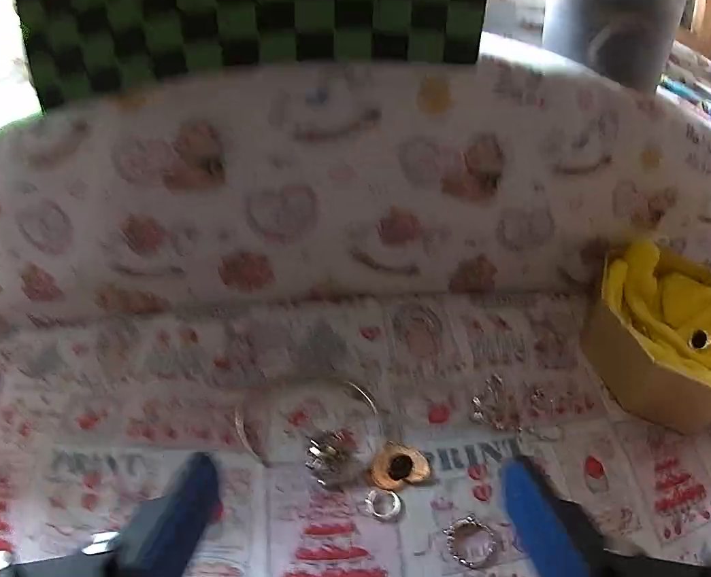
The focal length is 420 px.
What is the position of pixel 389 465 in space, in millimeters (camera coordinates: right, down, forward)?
(14, 74, 164)

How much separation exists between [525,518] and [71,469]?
0.622 feet

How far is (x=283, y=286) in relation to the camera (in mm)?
231

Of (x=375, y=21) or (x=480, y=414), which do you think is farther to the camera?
(x=480, y=414)

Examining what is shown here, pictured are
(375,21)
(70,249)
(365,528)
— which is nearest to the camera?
(375,21)

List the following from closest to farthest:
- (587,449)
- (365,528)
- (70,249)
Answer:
(365,528) → (587,449) → (70,249)

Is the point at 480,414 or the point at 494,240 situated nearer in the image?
the point at 480,414

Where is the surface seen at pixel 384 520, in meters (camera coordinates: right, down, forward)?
(0.012, 0.091, 0.147)

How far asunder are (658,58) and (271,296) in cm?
27.0

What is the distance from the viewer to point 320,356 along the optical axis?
0.210 meters

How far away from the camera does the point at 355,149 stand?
0.594ft

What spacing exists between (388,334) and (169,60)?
0.169m

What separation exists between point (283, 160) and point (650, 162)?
199 mm

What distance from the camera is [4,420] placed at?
16.7 cm

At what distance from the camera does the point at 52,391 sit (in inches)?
7.22

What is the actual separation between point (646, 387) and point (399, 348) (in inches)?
5.26

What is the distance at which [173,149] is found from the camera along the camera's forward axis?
16.7 centimetres

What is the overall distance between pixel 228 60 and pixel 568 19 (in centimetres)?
18.0

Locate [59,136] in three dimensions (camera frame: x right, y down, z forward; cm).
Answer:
(-13.4, -7.5, 14.8)

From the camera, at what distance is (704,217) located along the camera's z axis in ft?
0.690

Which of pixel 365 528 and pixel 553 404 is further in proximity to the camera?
pixel 553 404

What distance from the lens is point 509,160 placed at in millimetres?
190

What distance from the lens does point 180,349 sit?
20.7 centimetres
